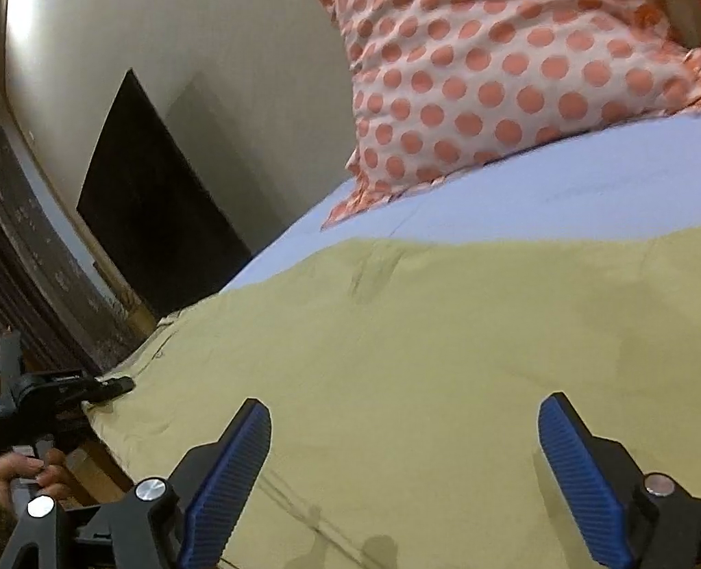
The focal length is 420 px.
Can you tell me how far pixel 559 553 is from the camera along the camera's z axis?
0.095 meters

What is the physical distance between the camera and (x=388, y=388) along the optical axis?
0.689 ft

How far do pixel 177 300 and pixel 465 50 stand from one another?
1298mm

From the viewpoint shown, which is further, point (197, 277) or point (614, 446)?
point (197, 277)

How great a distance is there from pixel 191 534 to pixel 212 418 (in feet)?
0.729

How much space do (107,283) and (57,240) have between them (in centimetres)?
50.1

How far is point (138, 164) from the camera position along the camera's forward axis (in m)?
0.984

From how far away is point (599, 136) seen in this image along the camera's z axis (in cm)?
31.7

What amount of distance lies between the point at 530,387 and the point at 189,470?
5.18 inches

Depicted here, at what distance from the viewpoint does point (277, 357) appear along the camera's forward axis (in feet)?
1.007

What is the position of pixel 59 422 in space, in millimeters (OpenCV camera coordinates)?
(-303, 135, 341)

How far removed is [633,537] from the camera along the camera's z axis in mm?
54

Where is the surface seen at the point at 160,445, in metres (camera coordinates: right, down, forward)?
(-0.142, 0.114, 0.270)

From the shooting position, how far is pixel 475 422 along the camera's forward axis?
159mm

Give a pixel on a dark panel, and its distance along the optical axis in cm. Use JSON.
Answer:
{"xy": [153, 216], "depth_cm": 111.4}

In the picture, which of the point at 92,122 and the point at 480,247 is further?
the point at 92,122

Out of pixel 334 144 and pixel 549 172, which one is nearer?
pixel 549 172

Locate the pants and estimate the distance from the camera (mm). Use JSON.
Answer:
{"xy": [544, 339], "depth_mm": 173}

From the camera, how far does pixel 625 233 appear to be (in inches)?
7.70
